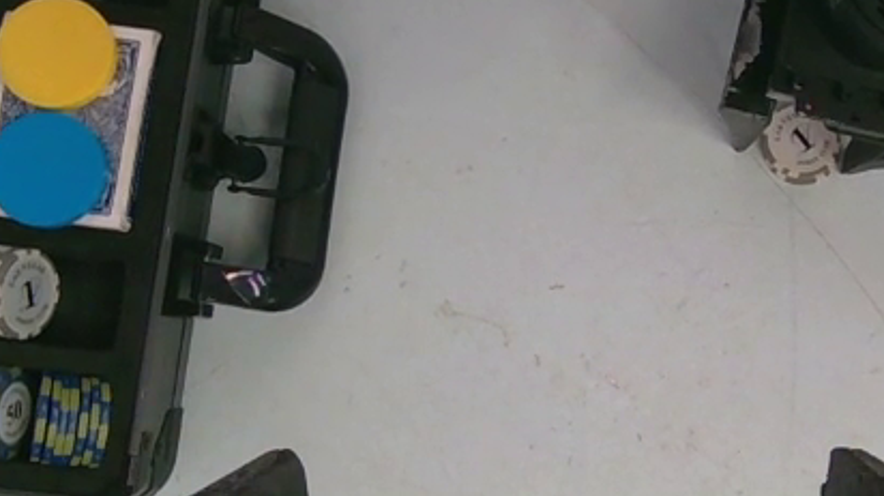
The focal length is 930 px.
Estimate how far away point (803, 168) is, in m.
0.456
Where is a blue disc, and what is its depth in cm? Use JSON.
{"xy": [48, 159], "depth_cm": 39.2}
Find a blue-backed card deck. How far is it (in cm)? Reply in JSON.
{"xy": [110, 117], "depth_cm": 40.0}
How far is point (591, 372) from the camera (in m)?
0.457
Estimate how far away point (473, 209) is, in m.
0.462
